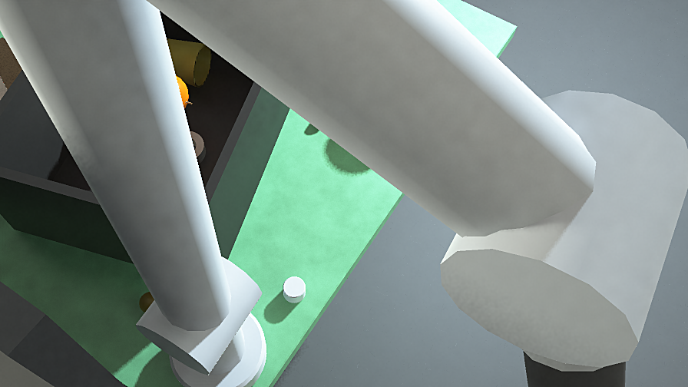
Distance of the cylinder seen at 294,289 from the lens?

0.83 m

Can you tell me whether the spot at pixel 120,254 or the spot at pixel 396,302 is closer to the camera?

the spot at pixel 120,254

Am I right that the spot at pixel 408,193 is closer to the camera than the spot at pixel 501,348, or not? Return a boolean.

true

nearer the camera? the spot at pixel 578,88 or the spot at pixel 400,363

the spot at pixel 400,363

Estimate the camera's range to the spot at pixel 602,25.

2.09 m

